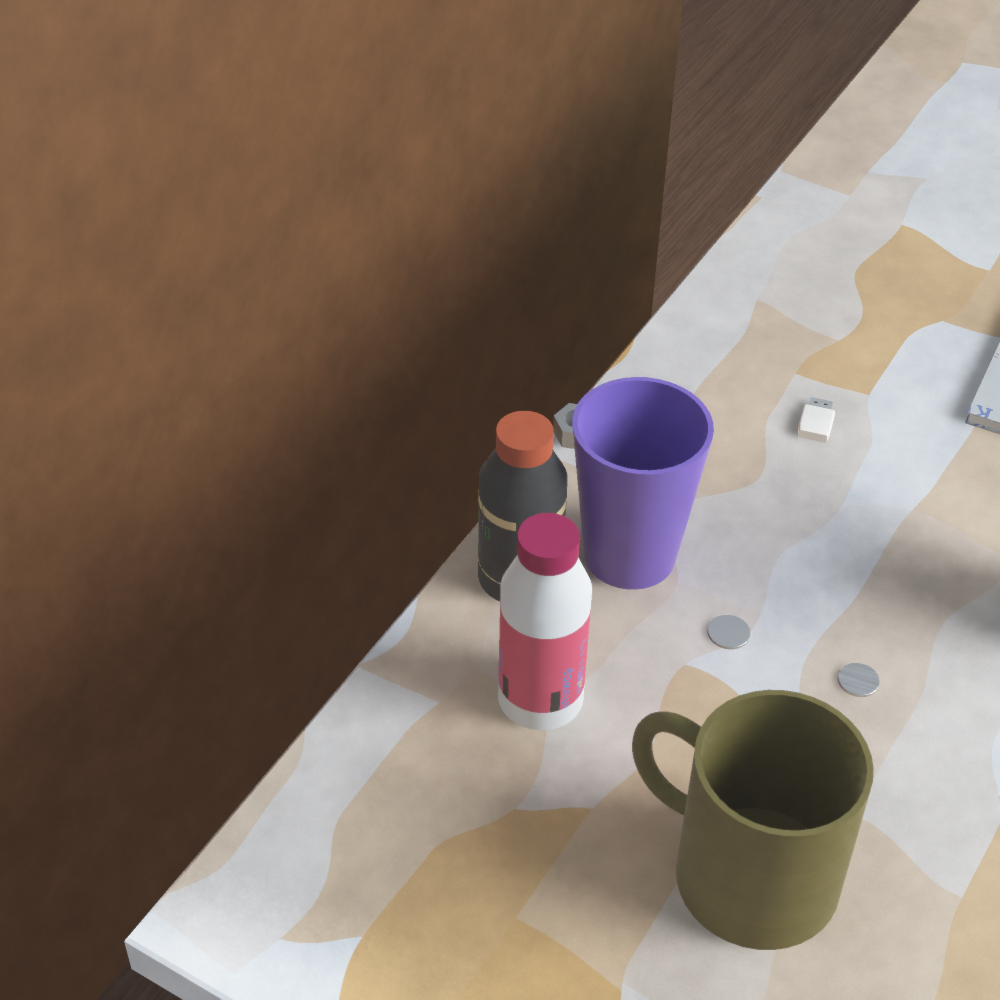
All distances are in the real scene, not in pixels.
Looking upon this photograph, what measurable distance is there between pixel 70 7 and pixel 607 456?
399mm

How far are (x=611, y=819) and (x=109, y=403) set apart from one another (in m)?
0.497

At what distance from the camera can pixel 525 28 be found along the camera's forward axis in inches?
60.21

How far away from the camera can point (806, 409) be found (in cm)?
109.6

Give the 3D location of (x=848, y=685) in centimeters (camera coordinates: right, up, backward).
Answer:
(18.7, -10.0, -95.2)

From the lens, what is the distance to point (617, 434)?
3.245 feet

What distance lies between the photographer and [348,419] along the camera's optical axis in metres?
1.522

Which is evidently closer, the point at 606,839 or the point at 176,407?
the point at 606,839

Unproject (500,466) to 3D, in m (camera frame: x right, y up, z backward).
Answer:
(0.000, 0.018, -0.931)

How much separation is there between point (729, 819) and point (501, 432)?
24.8 centimetres

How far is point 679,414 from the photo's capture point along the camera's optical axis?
0.971 meters

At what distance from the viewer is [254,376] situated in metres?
1.353

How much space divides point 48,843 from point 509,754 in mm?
573

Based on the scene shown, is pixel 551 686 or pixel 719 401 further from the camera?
pixel 719 401

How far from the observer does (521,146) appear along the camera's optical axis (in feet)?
5.300

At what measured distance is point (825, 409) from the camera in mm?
1096

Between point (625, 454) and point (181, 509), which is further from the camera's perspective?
point (181, 509)

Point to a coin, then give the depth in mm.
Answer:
(729,632), 976 mm
